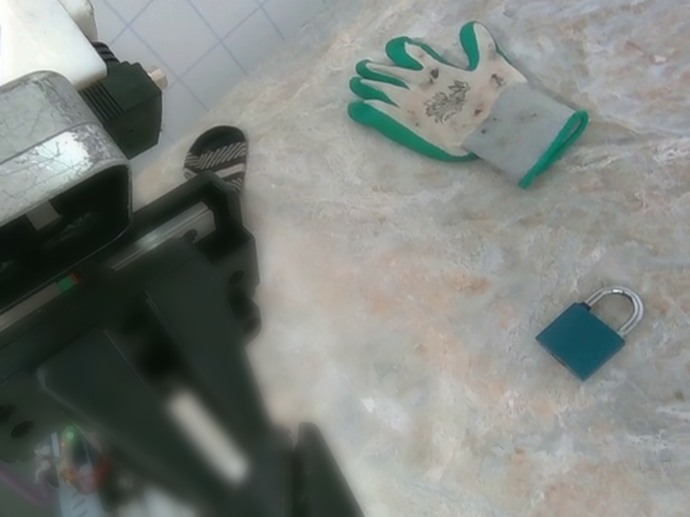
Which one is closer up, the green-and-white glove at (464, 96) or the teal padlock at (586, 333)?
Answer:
the teal padlock
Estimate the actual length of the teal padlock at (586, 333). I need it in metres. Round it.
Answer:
about 0.07 metres
